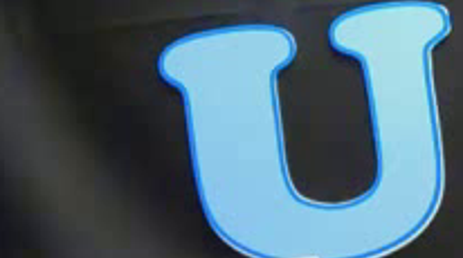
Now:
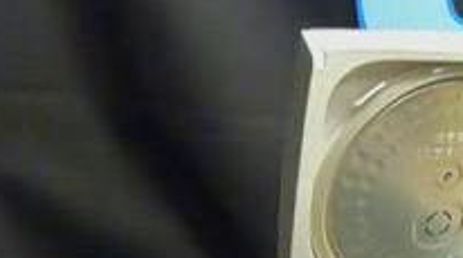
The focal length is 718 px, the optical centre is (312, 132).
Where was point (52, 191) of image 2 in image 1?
out of view
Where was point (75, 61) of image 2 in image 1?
out of view
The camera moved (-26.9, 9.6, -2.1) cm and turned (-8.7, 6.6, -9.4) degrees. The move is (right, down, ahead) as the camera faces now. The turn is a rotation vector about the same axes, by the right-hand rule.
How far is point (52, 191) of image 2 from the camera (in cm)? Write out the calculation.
In image 1: out of view, so can't triangulate
Depth by eye ≈ 87.1 cm
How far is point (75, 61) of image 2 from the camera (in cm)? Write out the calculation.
In image 1: out of view, so can't triangulate
Depth by eye ≈ 84.9 cm
